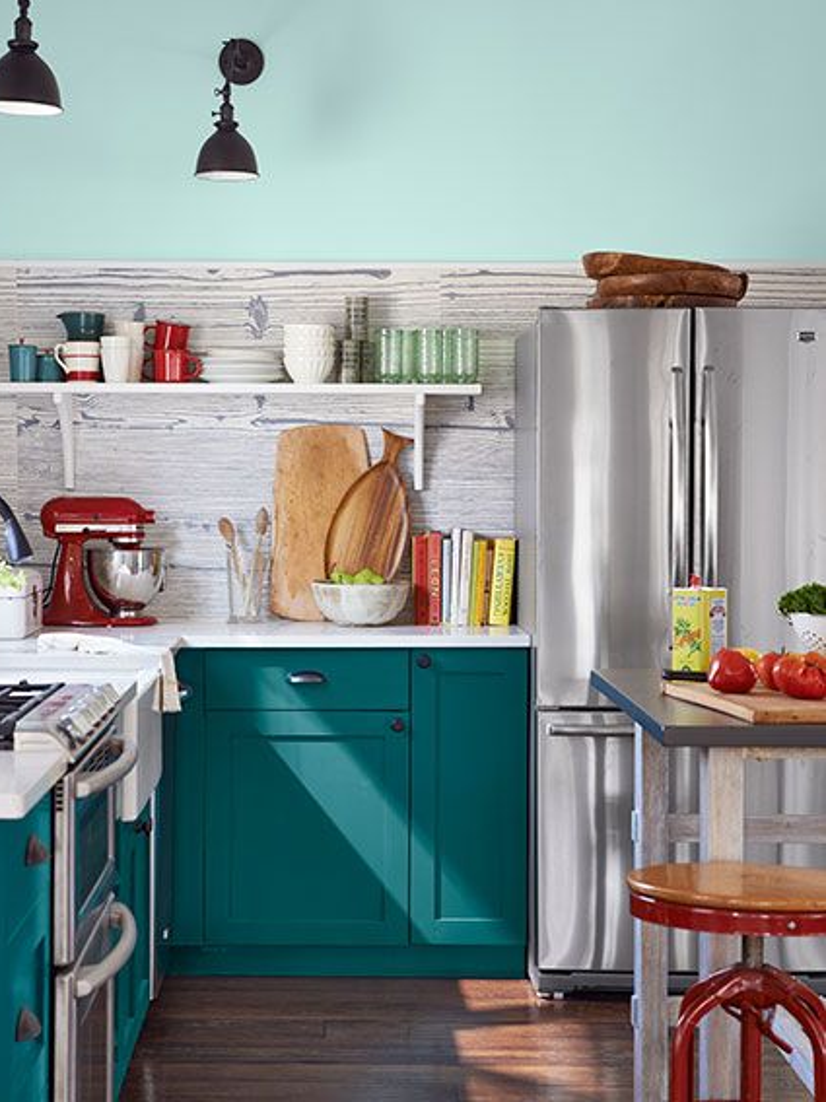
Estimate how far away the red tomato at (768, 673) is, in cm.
337.7
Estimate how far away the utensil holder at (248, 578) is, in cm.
523.0
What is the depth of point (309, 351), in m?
5.148
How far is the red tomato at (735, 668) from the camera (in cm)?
333.8
